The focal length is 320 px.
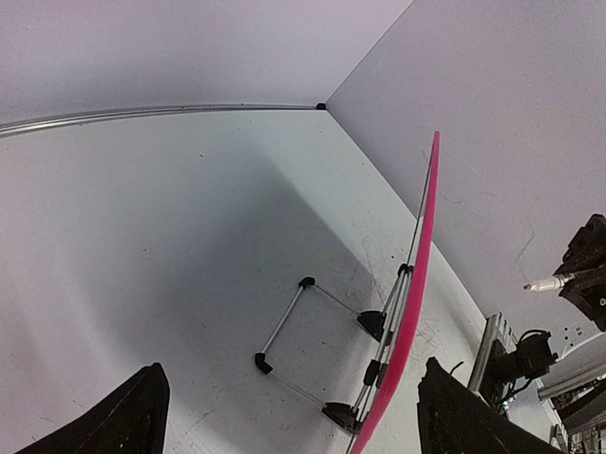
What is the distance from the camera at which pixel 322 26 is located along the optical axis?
22.27 inches

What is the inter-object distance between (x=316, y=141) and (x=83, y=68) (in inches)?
19.40

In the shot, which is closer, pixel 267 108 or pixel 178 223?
pixel 178 223

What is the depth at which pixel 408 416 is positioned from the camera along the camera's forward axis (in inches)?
16.08

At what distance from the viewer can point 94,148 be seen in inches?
14.15

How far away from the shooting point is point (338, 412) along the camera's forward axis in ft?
1.08

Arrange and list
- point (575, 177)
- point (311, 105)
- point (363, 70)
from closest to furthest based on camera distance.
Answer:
1. point (575, 177)
2. point (363, 70)
3. point (311, 105)

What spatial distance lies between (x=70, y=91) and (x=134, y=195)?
7.56 inches

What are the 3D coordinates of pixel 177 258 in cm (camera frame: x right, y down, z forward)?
(-14.5, 3.7, 35.2)

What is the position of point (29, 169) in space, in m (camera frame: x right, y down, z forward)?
(-0.325, -0.067, 0.286)

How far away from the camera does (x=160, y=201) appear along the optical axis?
0.38 meters

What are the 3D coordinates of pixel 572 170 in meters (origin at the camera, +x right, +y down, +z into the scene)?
(0.598, -0.121, 0.538)

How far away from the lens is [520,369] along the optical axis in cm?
51.9

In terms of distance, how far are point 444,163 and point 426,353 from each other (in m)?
0.45

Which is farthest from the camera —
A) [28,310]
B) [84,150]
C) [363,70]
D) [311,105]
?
[311,105]

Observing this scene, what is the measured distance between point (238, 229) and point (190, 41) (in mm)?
300

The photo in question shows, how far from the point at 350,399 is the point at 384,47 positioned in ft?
2.55

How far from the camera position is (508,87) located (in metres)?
0.58

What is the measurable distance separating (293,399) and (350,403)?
0.285 ft

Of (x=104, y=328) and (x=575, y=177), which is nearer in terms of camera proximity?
(x=104, y=328)

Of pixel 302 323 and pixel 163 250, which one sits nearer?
pixel 163 250

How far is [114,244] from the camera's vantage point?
0.31 meters

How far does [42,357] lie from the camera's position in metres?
0.21
